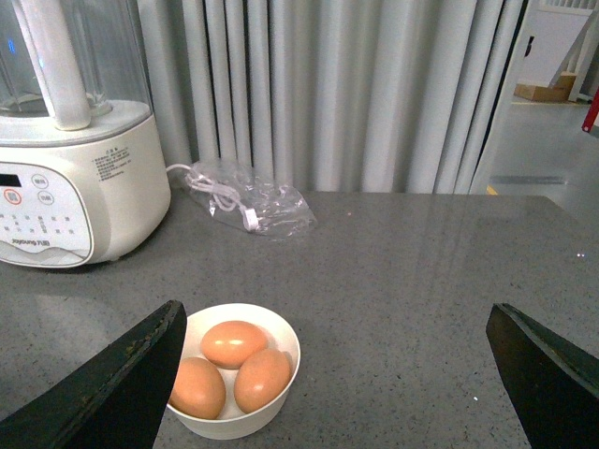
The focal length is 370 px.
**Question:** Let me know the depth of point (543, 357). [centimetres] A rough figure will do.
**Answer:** About 8 cm

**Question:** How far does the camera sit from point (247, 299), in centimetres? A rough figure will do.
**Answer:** About 43 cm

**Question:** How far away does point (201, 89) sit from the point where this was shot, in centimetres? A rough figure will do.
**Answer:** About 59 cm

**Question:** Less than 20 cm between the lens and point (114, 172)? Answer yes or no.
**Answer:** No

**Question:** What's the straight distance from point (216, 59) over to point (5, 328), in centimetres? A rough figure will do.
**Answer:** About 44 cm

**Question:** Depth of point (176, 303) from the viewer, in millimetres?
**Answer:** About 95 mm

